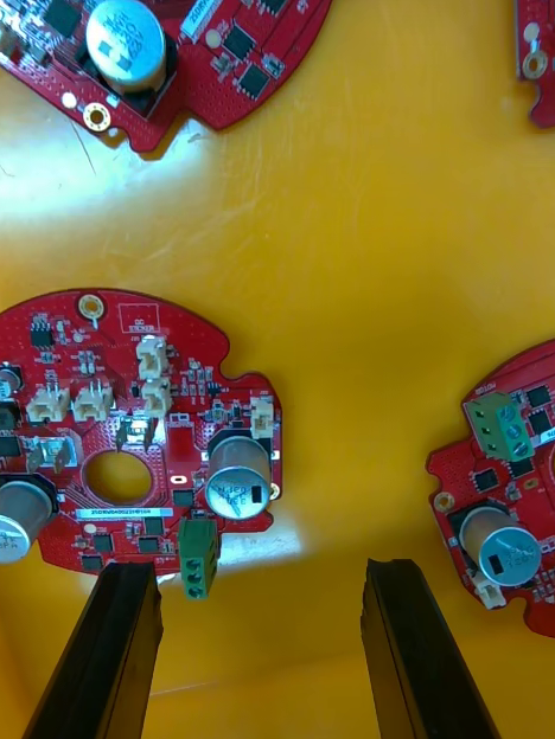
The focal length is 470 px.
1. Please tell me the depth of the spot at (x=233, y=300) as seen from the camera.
approximately 0.127 meters
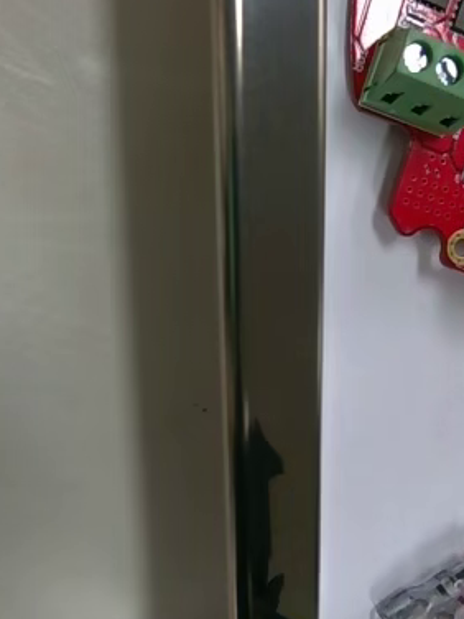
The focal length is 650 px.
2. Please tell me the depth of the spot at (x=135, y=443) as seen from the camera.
approximately 0.107 meters
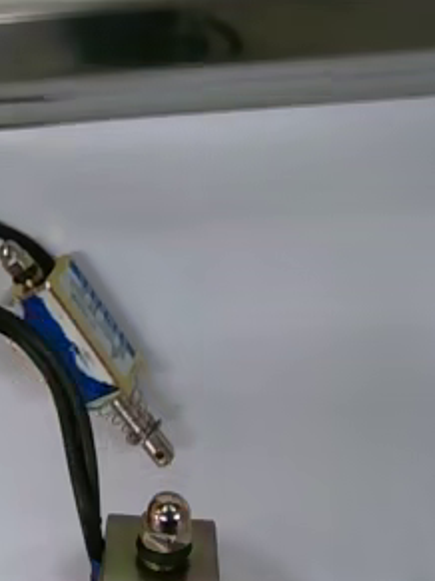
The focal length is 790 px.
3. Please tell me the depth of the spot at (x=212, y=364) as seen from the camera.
approximately 0.182 meters
